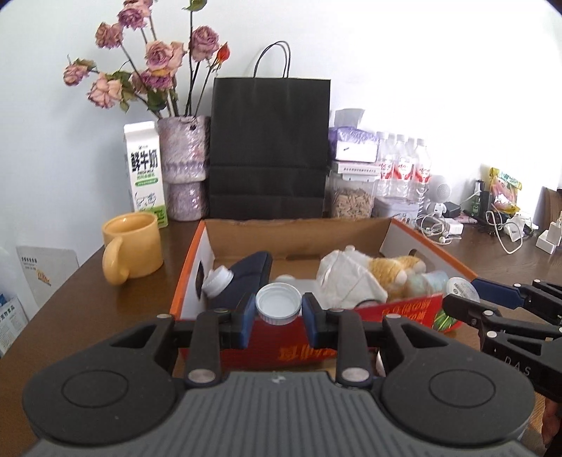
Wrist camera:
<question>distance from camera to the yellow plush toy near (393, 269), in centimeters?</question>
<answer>Roughly 29.3 centimeters.</answer>
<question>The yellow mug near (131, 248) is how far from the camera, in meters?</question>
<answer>The yellow mug near (131, 248) sits about 0.338 meters away.</answer>
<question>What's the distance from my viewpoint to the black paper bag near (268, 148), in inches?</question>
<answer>It's about 21.3 inches away.</answer>
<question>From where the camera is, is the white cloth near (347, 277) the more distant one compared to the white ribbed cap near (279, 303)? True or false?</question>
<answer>True.</answer>
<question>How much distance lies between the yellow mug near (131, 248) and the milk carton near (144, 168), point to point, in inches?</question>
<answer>They're about 8.8 inches apart.</answer>
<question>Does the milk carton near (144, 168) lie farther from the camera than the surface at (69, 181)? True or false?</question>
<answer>False.</answer>
